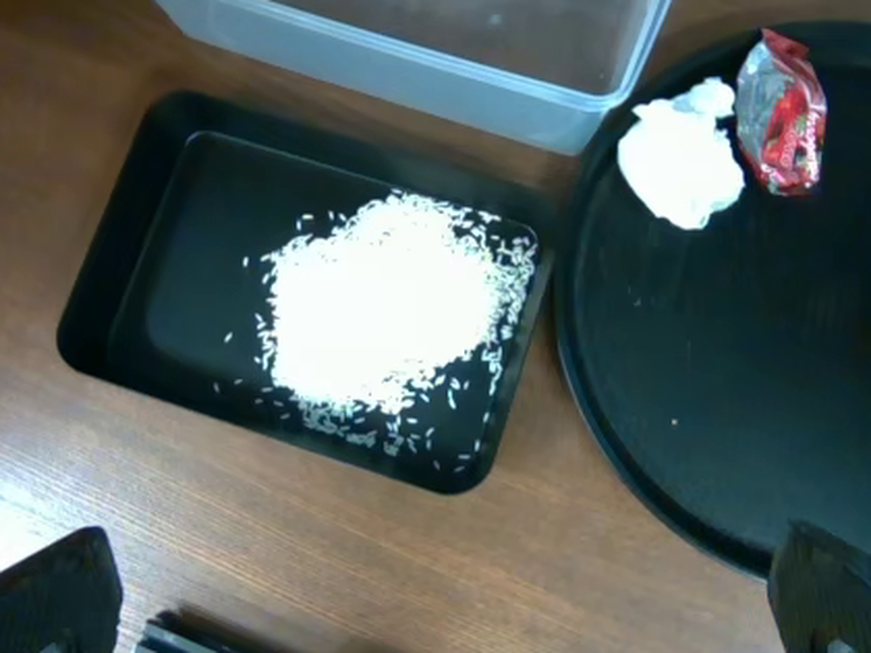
Suppose a sheet of paper hides the photo's right half. Would most of the red wrapper at pixel 782,100 be hidden?
yes
Hit the red wrapper at pixel 782,100 sideways toward the farthest side edge of the frame. Which way is that, right or left?
left
